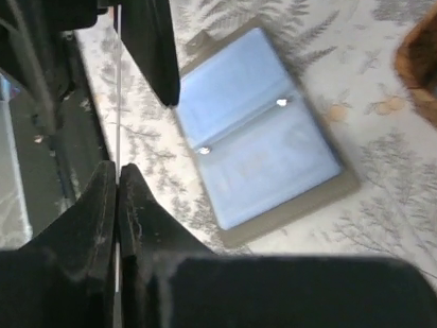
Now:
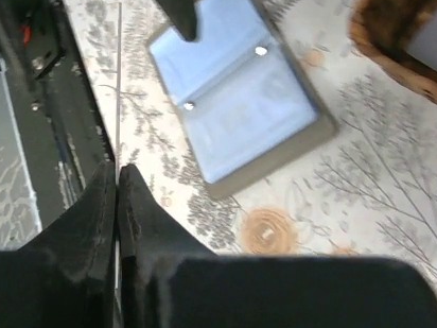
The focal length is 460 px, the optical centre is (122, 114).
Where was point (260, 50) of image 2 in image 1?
[281, 101]
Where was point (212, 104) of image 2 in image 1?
[230, 150]
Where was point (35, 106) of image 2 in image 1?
[38, 138]
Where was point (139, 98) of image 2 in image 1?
[152, 138]
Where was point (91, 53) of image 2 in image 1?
[103, 90]
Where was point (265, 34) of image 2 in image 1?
[289, 86]
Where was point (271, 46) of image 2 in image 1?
[293, 98]
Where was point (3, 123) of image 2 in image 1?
[1, 153]
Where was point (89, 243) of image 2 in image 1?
on the gripper
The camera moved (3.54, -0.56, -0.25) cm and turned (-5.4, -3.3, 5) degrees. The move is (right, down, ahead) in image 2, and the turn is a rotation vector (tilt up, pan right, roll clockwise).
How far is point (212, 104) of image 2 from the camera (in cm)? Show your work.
In image 1: (230, 150)
Lens distortion: small
Without the rotation = (230, 150) rotated by (5.4, 3.3, -5) degrees = (259, 96)
Disparity in x = 259 - 212 = 47 px
Pixels from centre = 259 - 122 = 137 px
Depth = (focal length * move right - pixels from centre * move ahead) / disparity = (460 * 3.54 - 137 * (-0.25)) / 47 = (1628.4 - (-34.25)) / 47 = 1662.65 / 47 = 35.4 cm
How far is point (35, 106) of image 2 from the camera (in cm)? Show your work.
In image 1: (38, 138)
Lens distortion: small
Without the rotation = (38, 138) rotated by (5.4, 3.3, -5) degrees = (66, 101)
Disparity in x = 66 - 35 = 31 px
Pixels from centre = 66 - 122 = -56 px
Depth = (focal length * move right - pixels from centre * move ahead) / disparity = (460 * 3.54 - (-56) * (-0.25)) / 31 = (1628.4 - 14) / 31 = 1614.4 / 31 = 52.1 cm
